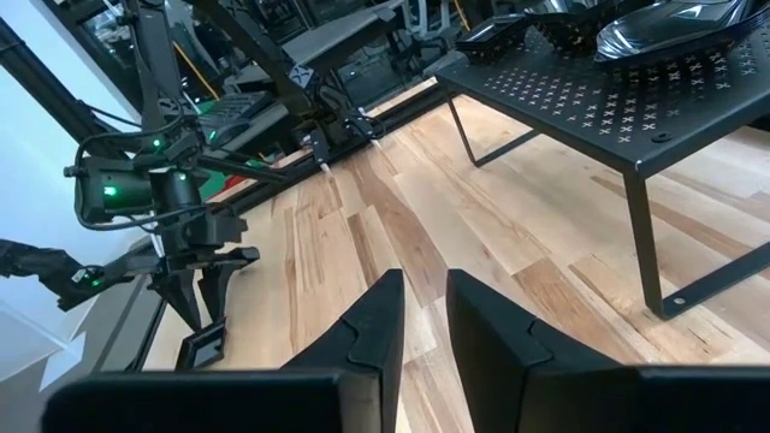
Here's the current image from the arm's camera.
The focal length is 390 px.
1. Gripper needs to face the black perforated stand at (638, 118). What's the shift across and up/down?
Right 13.5 cm; up 2.9 cm
2. What is the depth gap between the gripper fingertips and the black perforated stand at (638, 118), along the approach direction only?
14.0 cm
